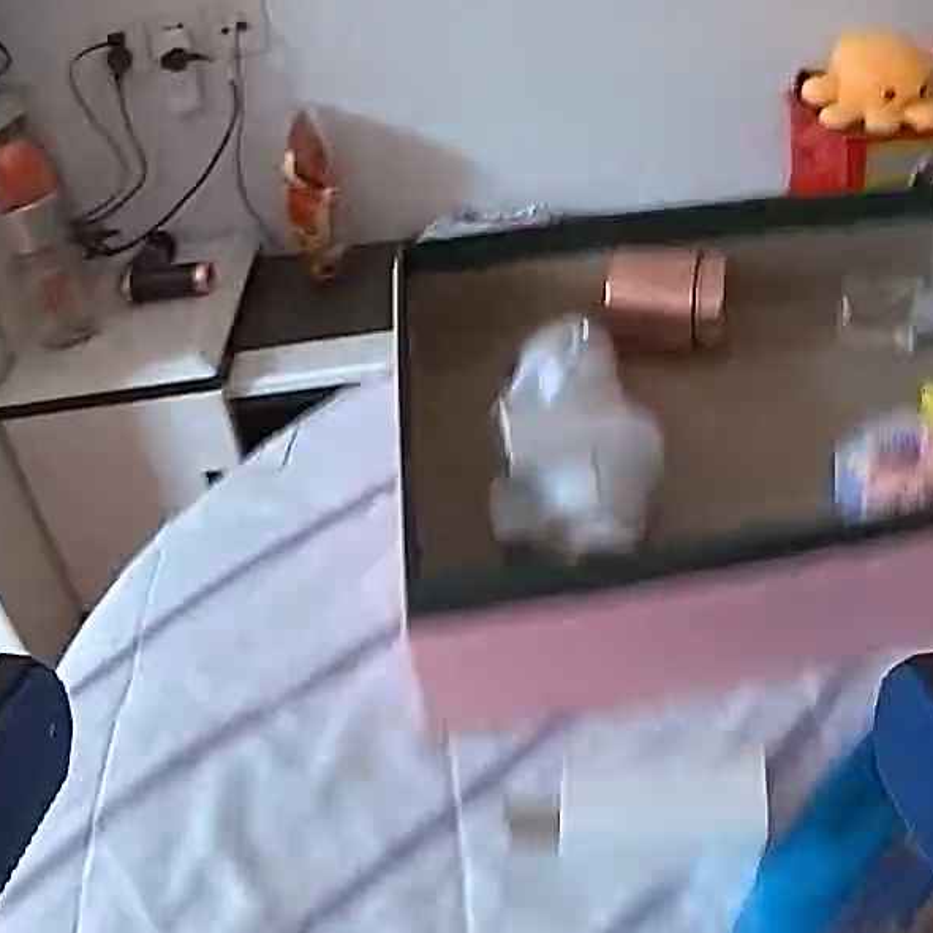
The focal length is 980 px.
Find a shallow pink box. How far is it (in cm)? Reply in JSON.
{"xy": [805, 590], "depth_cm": 25.7}
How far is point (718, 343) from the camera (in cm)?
43.8
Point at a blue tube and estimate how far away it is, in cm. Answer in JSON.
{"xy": [813, 867], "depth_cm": 20.5}
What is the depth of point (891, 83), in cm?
113.2
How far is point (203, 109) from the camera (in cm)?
128.3
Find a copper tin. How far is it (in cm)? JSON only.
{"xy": [666, 293], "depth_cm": 41.4}
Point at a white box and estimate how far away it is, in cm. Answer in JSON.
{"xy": [655, 804], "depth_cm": 20.8}
